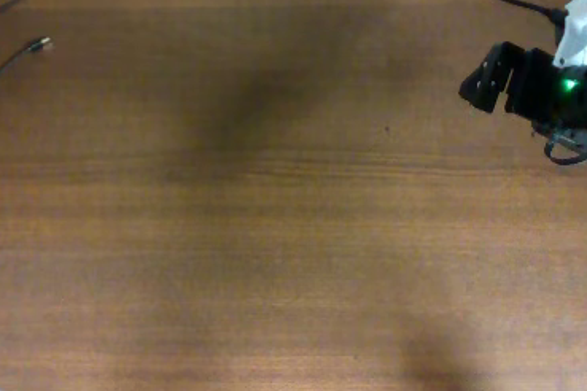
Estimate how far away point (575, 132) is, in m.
0.691
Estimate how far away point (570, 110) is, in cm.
64.7
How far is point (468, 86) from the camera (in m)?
0.754
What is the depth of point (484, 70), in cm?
73.1
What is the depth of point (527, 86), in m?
0.675
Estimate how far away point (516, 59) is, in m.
0.696
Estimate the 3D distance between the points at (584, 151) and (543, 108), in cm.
8.2
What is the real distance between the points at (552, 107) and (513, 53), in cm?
6.6
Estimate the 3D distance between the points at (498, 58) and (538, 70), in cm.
3.8
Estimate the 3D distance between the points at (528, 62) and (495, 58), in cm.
3.1
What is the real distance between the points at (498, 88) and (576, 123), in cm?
7.6
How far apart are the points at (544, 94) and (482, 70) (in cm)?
7.5
